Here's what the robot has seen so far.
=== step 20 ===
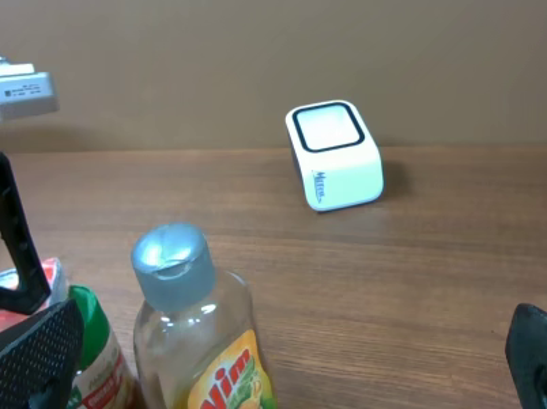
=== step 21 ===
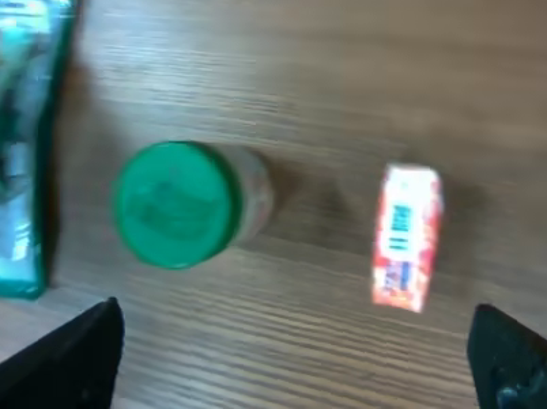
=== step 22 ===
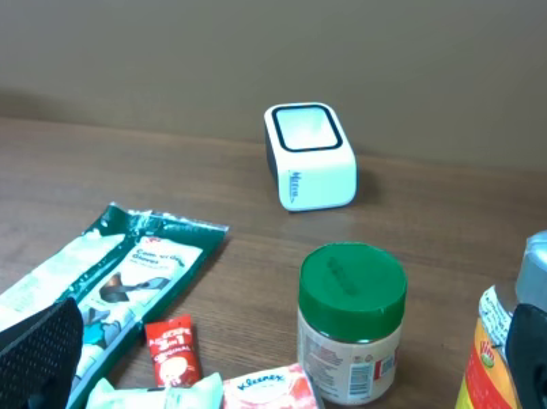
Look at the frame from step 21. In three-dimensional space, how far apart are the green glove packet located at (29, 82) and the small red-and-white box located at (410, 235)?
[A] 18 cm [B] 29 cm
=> [B]
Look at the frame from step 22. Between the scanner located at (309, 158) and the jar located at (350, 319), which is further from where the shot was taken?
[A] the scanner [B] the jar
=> [A]
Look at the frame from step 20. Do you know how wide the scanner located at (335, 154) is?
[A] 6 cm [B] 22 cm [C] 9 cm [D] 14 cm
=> [C]
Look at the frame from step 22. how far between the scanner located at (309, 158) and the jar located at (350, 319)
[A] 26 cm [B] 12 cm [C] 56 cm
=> [A]
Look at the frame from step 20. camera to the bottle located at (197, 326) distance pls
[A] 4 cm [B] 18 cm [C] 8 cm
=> [B]
